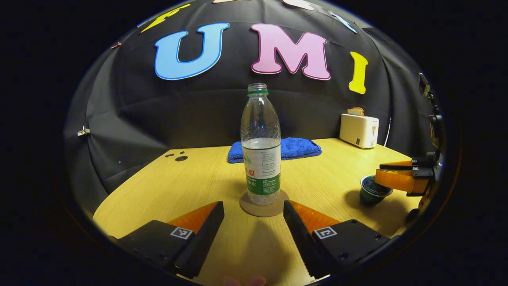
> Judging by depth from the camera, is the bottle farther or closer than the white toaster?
closer
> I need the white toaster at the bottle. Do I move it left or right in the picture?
left
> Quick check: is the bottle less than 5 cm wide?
Yes
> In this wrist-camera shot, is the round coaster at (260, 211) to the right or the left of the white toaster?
left
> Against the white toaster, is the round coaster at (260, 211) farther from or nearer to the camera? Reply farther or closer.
closer
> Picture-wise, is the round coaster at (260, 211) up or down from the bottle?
down
